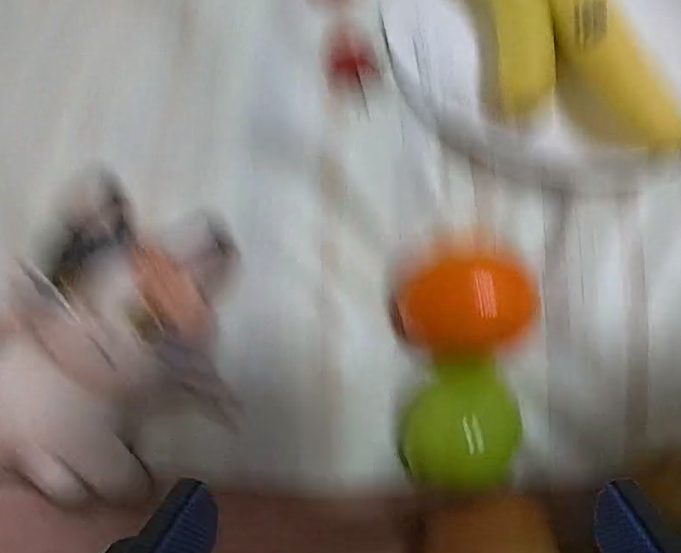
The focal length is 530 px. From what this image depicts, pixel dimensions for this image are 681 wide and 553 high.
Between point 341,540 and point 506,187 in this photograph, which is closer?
point 341,540

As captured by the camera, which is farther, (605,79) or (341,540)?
(605,79)

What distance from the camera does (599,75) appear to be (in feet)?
0.73

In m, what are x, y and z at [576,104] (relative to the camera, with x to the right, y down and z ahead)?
(0.116, -0.090, 0.237)

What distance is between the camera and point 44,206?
0.22 metres

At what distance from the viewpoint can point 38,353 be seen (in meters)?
0.20

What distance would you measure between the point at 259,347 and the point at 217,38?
6.13 inches

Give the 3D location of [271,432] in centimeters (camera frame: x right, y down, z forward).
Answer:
(-2.7, 5.9, 19.4)

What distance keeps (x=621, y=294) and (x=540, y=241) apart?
44mm

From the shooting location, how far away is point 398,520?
0.612ft

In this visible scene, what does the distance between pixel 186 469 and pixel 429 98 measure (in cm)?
20.0

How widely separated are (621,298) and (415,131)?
12.2 centimetres

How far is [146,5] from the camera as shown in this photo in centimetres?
25.5

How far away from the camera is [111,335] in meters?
0.20

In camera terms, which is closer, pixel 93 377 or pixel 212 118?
pixel 93 377

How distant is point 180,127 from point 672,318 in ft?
0.79

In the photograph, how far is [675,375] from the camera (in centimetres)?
19.3

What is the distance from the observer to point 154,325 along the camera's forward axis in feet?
0.65

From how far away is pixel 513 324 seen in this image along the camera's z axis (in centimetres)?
18.8

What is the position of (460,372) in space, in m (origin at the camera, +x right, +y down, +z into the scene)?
(0.045, 0.036, 0.194)

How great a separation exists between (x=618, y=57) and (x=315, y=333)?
0.19 m
